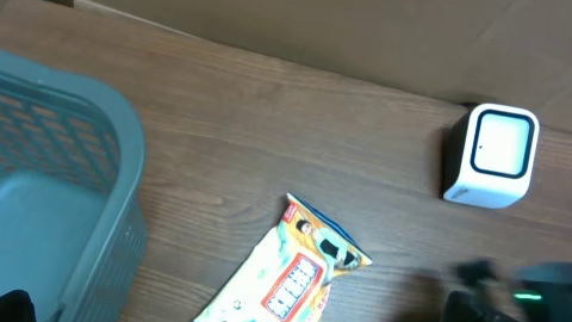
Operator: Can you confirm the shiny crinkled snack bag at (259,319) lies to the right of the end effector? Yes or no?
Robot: Yes.
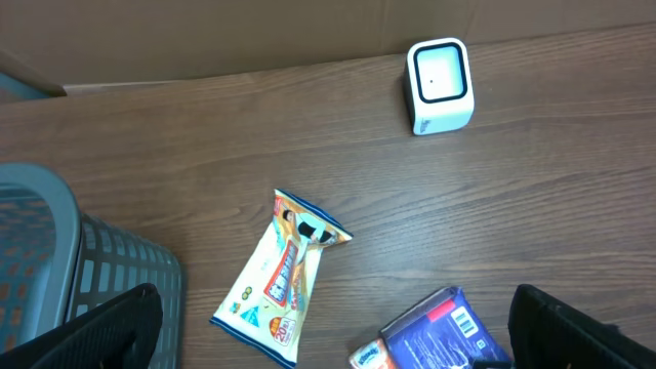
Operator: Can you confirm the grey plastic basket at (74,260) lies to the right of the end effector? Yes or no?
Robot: No.
